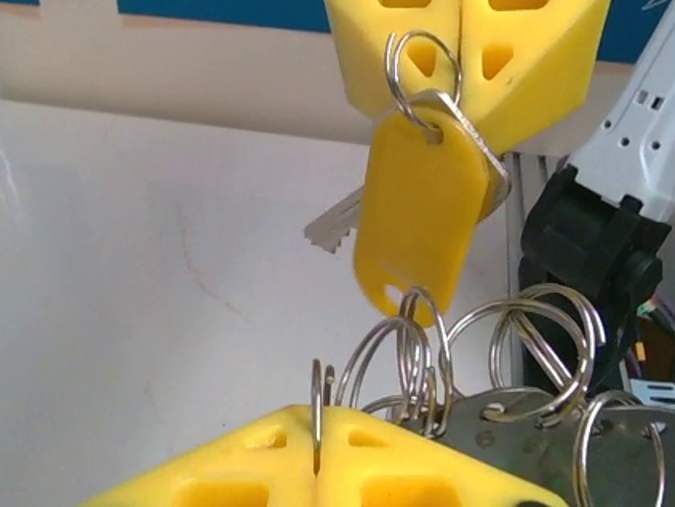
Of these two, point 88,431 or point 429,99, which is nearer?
point 429,99

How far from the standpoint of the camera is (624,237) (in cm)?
40.5

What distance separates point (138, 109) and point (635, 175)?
2.119ft

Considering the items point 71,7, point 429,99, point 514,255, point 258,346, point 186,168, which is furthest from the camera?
point 71,7

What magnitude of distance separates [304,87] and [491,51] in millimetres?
684

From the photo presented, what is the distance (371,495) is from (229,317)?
1.533 ft

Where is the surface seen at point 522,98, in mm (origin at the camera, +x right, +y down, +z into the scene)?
(32, -27, 107)

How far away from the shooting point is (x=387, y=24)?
0.108m

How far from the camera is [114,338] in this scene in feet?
1.666

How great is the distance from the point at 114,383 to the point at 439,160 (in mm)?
423

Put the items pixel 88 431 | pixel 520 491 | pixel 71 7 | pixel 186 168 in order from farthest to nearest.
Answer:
1. pixel 71 7
2. pixel 186 168
3. pixel 88 431
4. pixel 520 491

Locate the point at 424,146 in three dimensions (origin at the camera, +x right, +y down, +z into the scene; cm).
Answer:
(1.5, -1.9, 10.8)

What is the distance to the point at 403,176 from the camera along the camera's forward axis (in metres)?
0.114

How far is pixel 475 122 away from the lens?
104 millimetres

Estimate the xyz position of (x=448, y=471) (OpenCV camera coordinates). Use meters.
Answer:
(0.013, 0.025, 0.074)

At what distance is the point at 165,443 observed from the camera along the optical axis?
43.5cm

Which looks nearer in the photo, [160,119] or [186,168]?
[186,168]

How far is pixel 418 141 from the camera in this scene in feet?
0.356

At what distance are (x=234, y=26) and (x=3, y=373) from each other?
46.8cm

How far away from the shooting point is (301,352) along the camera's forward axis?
0.504 meters

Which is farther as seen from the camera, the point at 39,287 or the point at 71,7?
the point at 71,7

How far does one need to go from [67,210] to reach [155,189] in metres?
0.093

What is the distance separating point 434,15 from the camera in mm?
107
